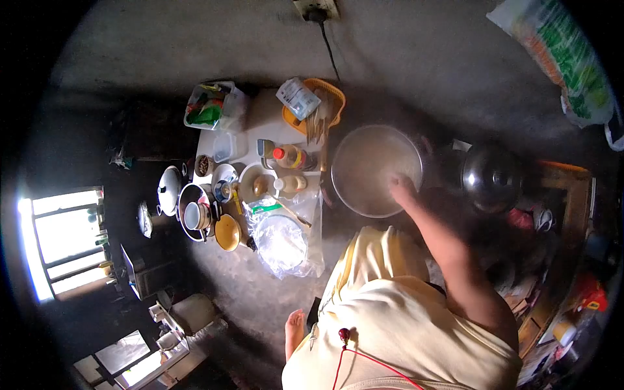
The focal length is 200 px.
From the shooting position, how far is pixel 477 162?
581mm

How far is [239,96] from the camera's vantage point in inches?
29.28

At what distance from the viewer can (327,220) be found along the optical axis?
151.5cm

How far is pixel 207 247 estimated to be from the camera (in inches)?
68.46

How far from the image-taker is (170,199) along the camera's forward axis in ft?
3.458

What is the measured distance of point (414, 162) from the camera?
0.707 metres

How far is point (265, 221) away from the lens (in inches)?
31.13

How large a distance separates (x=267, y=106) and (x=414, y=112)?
2.086 ft

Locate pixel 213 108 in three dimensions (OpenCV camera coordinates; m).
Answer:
(-0.524, -0.420, 0.734)

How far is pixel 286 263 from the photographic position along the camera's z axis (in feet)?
2.499

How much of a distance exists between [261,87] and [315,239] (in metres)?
0.707

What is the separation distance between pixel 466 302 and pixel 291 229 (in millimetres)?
642

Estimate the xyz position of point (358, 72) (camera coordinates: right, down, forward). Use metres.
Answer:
(0.106, -0.443, 0.590)

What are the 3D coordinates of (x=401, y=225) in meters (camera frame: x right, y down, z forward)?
(0.380, 0.133, 0.973)

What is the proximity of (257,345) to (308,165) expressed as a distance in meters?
2.406

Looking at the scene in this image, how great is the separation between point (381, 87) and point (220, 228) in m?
0.957

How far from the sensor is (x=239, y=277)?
1693mm
